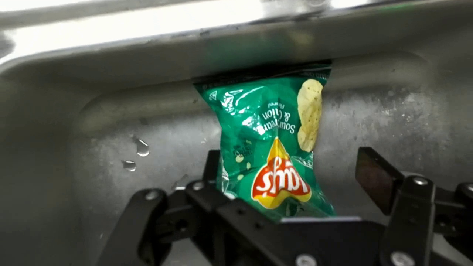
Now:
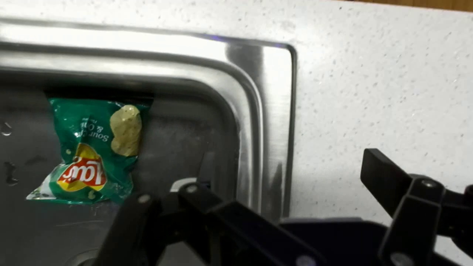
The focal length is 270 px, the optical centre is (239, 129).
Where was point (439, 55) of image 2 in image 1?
out of view
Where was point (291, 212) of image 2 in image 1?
out of view
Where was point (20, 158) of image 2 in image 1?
[164, 182]
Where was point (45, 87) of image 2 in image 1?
[195, 80]
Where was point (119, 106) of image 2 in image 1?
[299, 83]
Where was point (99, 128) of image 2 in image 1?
[286, 115]
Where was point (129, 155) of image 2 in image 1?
[310, 151]
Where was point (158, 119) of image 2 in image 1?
[331, 96]
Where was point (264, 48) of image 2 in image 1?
out of view
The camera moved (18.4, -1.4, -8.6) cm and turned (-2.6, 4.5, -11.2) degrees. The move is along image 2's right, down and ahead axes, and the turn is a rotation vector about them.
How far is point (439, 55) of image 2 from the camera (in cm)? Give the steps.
In image 1: out of view, so can't triangulate
Depth by eye ≈ 25.6 cm
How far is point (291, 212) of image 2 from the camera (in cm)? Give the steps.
In image 1: out of view, so can't triangulate
Depth by eye ≈ 25.7 cm
